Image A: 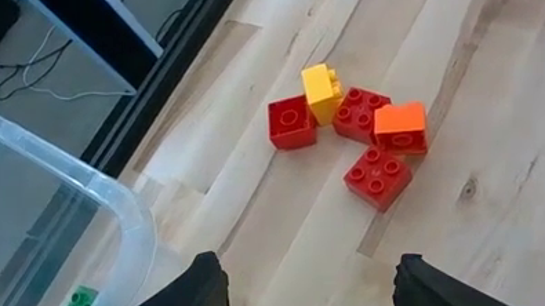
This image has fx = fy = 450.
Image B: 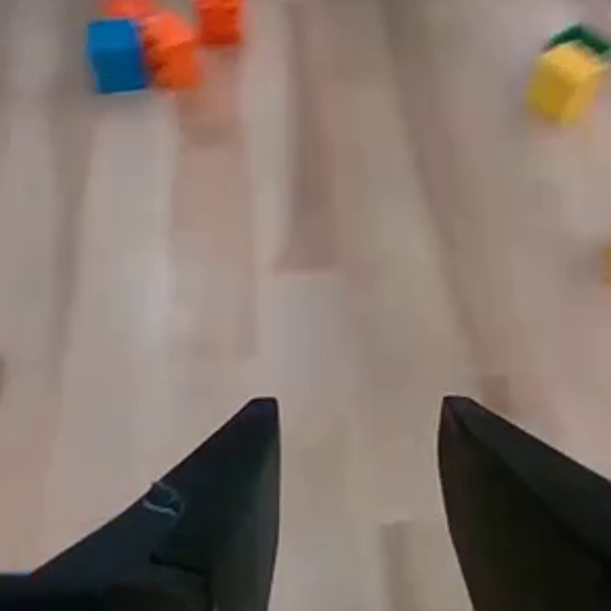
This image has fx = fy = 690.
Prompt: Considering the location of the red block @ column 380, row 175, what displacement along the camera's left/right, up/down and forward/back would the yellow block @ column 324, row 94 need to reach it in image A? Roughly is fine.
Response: right 33 millimeters; down 59 millimeters; back 26 millimeters

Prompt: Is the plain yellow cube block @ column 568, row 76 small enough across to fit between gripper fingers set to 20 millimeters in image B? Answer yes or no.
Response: no

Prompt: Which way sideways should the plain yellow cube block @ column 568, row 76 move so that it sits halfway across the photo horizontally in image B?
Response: left

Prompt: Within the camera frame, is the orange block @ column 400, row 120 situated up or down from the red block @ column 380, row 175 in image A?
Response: up

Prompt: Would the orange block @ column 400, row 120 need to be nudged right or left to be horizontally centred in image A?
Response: left

